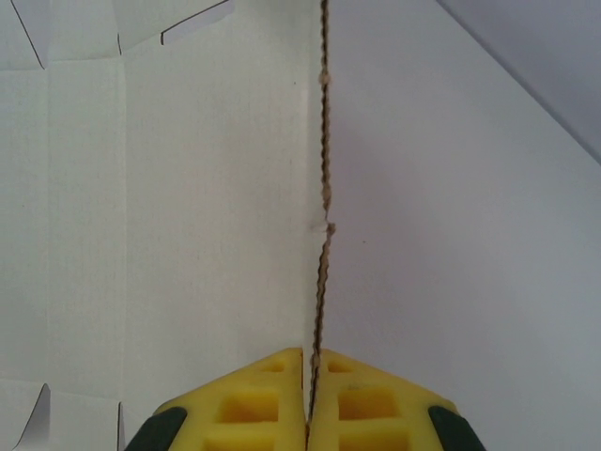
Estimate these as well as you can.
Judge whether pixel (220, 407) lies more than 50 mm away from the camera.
Yes
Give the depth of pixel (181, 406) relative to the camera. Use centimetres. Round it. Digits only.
6
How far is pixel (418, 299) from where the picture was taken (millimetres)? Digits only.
267
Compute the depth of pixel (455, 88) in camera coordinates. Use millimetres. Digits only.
398
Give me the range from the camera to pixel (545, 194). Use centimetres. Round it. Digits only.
35
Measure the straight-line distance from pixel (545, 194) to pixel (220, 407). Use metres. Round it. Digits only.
0.38
